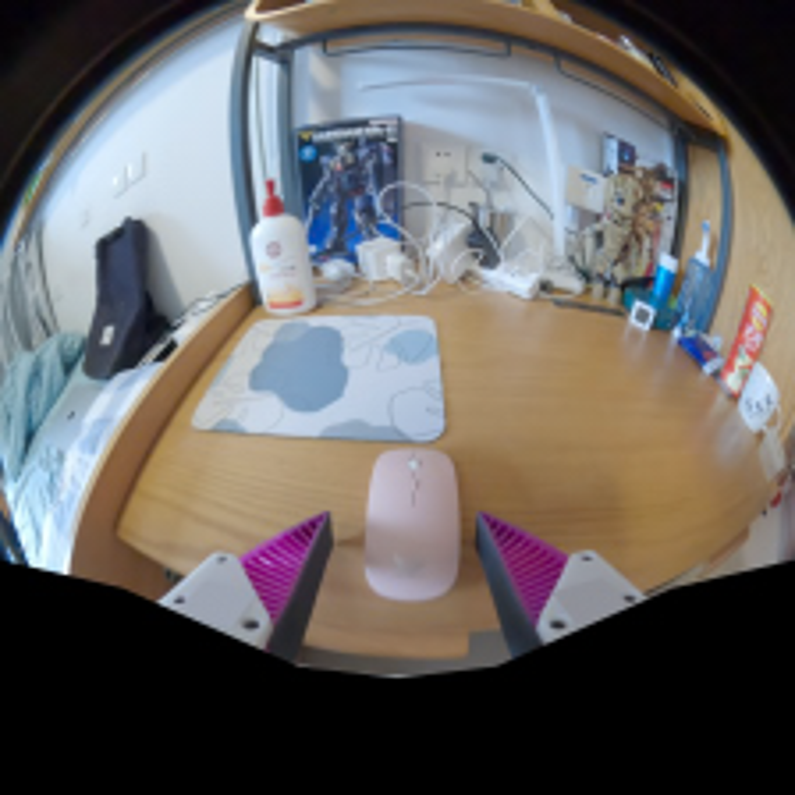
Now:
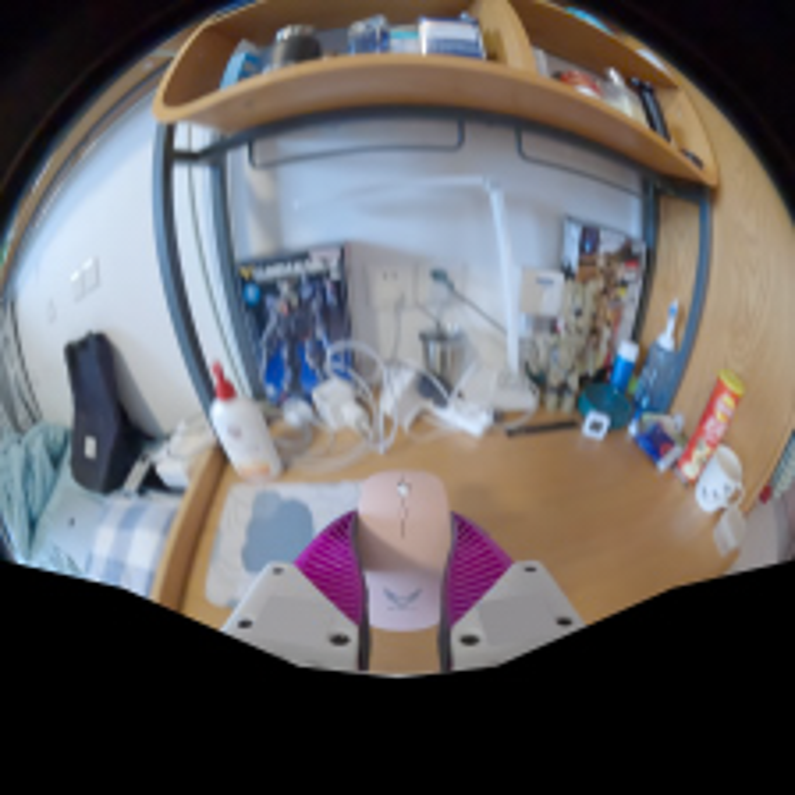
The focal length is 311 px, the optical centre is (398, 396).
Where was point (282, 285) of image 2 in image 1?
[339, 146]
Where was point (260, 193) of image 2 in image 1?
[323, 83]
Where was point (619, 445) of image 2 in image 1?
[665, 340]
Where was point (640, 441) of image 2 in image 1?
[684, 343]
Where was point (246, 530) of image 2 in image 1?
[263, 354]
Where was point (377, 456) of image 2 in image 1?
[421, 297]
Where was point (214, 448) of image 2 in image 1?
[245, 287]
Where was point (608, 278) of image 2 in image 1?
[646, 190]
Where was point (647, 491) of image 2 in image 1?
[696, 384]
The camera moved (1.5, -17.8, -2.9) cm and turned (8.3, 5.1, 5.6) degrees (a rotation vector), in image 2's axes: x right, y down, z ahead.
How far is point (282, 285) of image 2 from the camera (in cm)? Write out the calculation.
Same point in image 1: (339, 146)
Lens distortion: too large to triangulate
Estimated depth ~ 47.6 cm
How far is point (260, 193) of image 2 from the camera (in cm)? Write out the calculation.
Same point in image 1: (323, 83)
Lens distortion: too large to triangulate
Estimated depth ~ 44.2 cm
